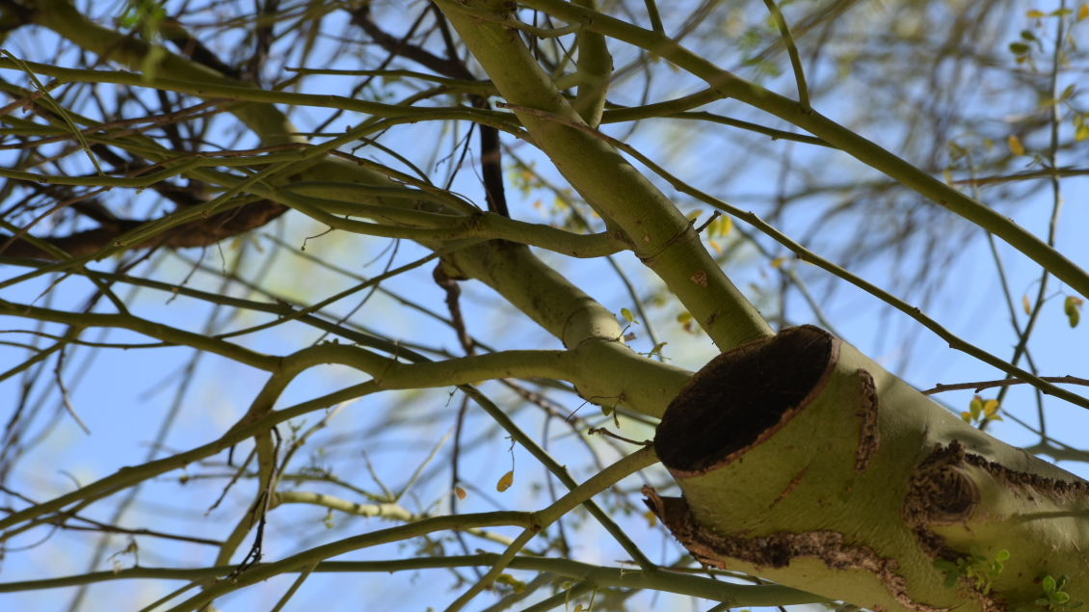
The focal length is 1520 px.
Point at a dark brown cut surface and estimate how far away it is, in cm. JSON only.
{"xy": [741, 397], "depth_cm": 74.5}
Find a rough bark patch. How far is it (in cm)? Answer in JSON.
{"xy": [781, 549], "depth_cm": 73.4}
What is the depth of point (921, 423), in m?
0.735
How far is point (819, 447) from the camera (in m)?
0.714
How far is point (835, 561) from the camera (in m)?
0.740
